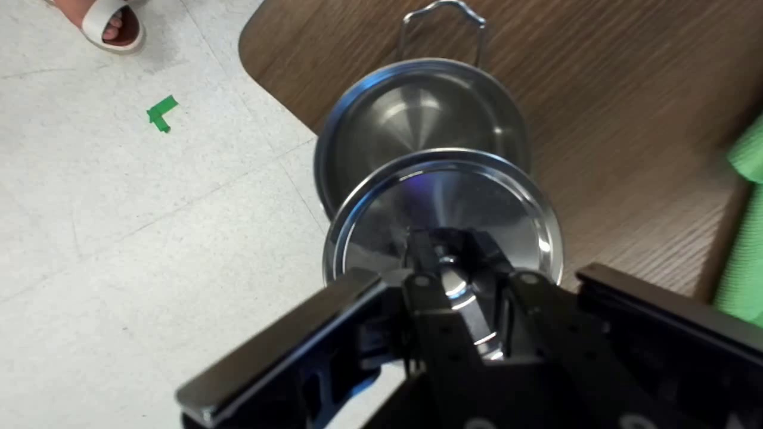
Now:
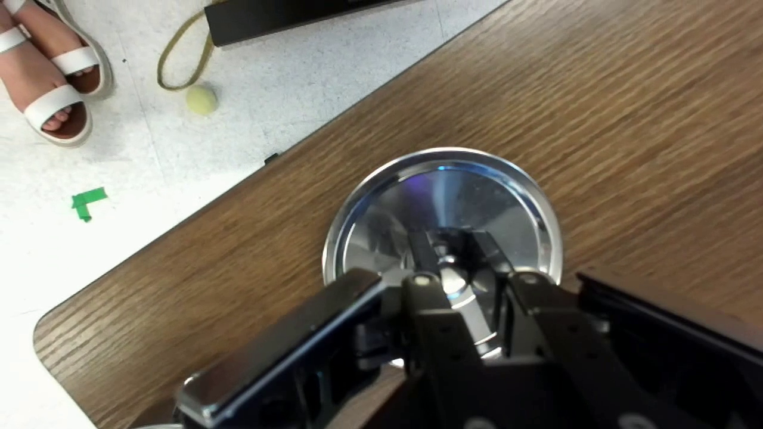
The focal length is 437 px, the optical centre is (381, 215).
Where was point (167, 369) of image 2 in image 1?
[368, 58]
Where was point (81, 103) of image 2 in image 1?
[128, 7]
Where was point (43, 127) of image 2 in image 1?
[103, 38]
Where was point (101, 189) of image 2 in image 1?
[170, 98]
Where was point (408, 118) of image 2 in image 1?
out of view
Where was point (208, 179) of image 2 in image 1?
hidden
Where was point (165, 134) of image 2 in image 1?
[212, 25]
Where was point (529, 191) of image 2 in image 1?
moved
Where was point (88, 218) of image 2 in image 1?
[167, 129]
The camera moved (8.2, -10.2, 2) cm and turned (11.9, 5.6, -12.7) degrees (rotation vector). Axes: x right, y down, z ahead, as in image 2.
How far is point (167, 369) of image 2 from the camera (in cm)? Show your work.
Same point in image 1: (368, 58)
Lens distortion: small
Corrected for the turn = (368, 58) rotated by (-11.9, -5.6, 12.7) degrees = (351, 150)
Parallax in y = 150 − 369 = -219 px
Pixels from centre = 150 − 215 = -65 px
Depth = (focal length × move down − pixels from centre × move ahead) / parallax = (437 × (-10.2) − (-65) × 2) / (-219) = (-4457.4 − (-130)) / (-219) = -4327.4 / (-219) = 19.8 cm
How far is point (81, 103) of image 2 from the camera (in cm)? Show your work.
Same point in image 1: (128, 7)
Lens distortion: small
Corrected for the turn = (128, 7) rotated by (-11.9, -5.6, 12.7) degrees = (135, 49)
Parallax in x = 135 − 81 = 54 px
Pixels from centre = 135 − 381 = -246 px
Depth = (focal length × move right − pixels from centre × move ahead) / parallax = (437 × 8.2 − (-246) × 2) / 54 = (3583.4 − (-492)) / 54 = 4075.4 / 54 = 75.5 cm
